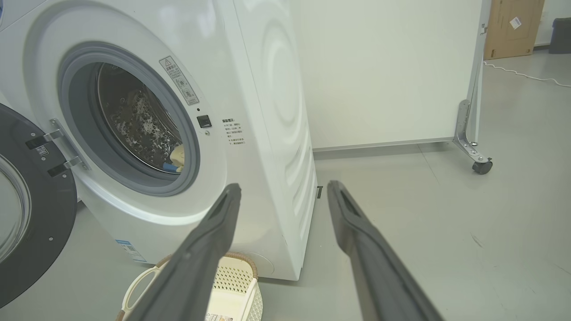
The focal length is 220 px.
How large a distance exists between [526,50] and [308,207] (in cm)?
259.3

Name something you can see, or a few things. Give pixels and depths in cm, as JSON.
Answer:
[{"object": "white washing machine", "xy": [267, 133], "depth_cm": 41.6}, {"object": "cream basket", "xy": [232, 285], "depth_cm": 56.1}]

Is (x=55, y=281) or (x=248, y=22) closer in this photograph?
(x=248, y=22)

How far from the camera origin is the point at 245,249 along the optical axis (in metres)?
0.531

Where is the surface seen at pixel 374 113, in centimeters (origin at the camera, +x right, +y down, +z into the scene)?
(38.7, -20.2, 95.2)

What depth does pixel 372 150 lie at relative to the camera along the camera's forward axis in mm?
1132

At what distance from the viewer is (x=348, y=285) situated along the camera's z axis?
551 millimetres

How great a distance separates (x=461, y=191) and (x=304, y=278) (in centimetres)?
63.3

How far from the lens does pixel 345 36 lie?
32.41 inches

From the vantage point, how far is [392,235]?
0.665 m

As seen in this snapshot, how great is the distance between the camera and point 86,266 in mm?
793

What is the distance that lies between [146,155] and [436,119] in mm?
1094

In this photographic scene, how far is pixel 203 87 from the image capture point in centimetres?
34.1

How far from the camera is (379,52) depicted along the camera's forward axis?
32.82 inches

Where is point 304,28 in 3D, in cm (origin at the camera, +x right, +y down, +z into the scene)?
(7.4, -50.3, 82.8)

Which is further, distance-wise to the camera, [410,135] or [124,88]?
[410,135]

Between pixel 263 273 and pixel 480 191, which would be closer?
pixel 263 273

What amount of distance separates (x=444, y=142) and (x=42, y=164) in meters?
1.438
